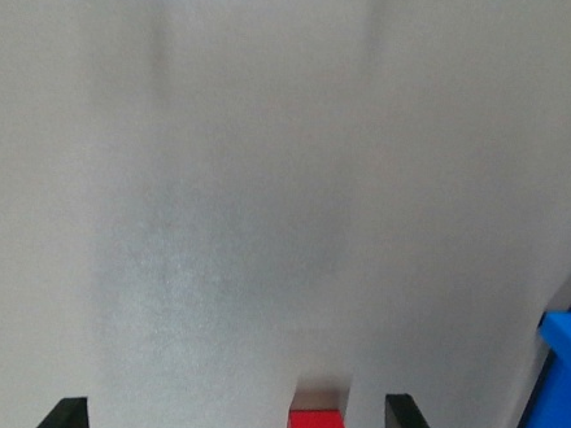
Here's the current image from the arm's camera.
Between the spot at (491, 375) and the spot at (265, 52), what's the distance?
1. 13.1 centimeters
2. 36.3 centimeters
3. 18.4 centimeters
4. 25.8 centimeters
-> 4
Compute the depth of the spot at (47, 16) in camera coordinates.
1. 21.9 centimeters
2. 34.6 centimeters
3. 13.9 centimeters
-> 1
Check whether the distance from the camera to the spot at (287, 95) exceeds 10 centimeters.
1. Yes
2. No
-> 1
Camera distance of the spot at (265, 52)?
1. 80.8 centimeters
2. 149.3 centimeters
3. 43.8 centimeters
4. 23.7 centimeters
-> 4
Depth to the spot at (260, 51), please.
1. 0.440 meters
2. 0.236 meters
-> 2
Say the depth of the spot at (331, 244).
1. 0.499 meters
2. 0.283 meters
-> 2
